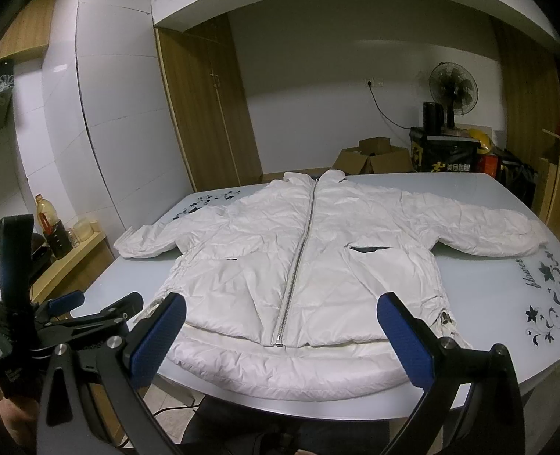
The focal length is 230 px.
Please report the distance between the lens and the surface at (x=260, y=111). about 1.86m
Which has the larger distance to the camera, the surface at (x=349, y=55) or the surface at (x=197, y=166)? the surface at (x=349, y=55)
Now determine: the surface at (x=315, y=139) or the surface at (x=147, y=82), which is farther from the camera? the surface at (x=315, y=139)
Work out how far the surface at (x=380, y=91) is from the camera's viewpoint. about 1.50m
